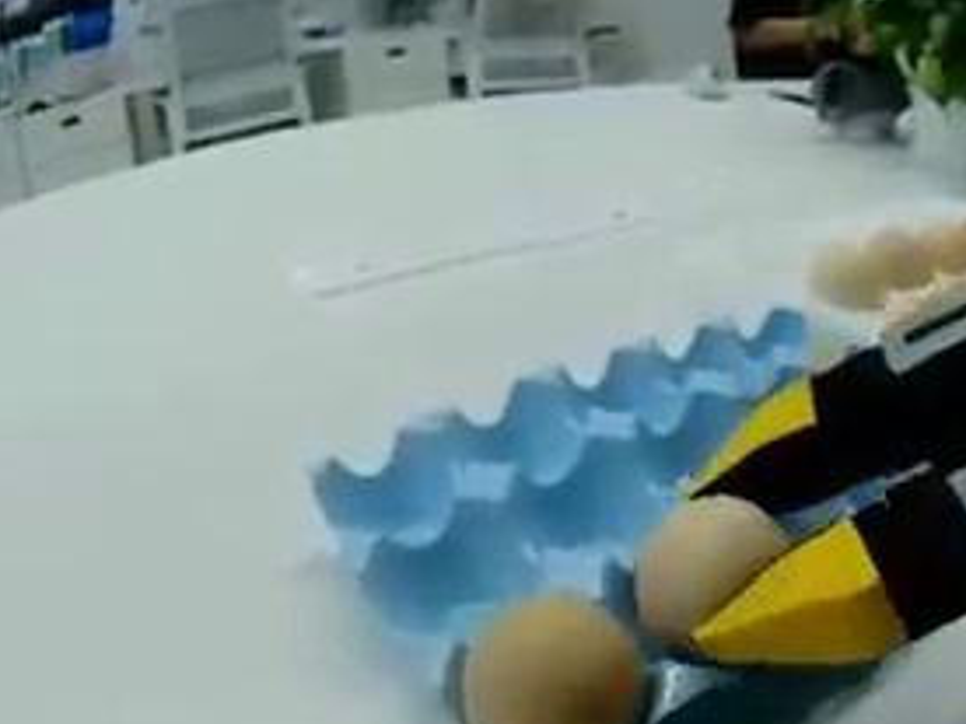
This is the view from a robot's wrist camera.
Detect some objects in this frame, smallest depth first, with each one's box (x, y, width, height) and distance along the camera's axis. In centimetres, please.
- white cabinet: [18, 91, 118, 105], 189.1 cm
- white cabinet: [343, 28, 109, 87], 235.8 cm

